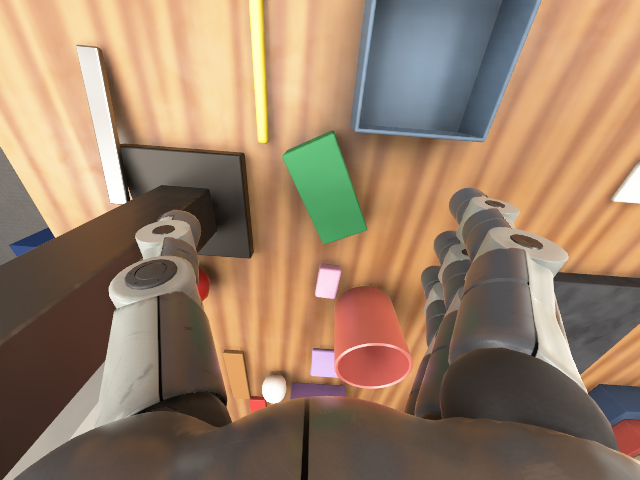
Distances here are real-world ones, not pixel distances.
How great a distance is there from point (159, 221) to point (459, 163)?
0.258 metres

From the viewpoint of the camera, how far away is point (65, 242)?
0.140 meters

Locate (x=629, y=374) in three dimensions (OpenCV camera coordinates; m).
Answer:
(0.533, 0.231, 0.399)

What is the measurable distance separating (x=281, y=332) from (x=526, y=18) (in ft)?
1.343

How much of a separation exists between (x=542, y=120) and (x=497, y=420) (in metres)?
0.278

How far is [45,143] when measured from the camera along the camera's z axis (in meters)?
0.231

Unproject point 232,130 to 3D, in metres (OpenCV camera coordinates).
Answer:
(-0.083, -0.104, 0.220)

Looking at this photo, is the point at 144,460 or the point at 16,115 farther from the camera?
the point at 16,115

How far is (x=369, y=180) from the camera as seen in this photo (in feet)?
0.790

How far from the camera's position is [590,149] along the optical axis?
8.65 inches

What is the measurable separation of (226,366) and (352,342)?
0.283 m

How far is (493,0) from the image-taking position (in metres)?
0.165

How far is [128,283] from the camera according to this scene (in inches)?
3.43

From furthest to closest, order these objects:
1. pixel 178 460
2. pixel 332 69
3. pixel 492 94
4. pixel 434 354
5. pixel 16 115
pixel 16 115, pixel 332 69, pixel 492 94, pixel 434 354, pixel 178 460

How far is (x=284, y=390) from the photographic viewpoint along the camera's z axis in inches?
16.07

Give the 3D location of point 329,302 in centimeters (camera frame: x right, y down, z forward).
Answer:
(1.4, 9.0, 33.2)

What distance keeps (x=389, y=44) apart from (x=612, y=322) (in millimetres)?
440

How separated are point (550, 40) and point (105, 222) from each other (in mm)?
361

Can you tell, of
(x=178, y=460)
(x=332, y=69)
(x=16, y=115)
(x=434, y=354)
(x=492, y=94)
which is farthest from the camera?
(x=16, y=115)

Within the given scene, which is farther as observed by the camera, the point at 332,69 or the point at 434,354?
the point at 332,69

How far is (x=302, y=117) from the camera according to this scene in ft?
0.699

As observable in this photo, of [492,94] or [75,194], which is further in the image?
[75,194]

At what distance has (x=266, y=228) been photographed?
0.273 m
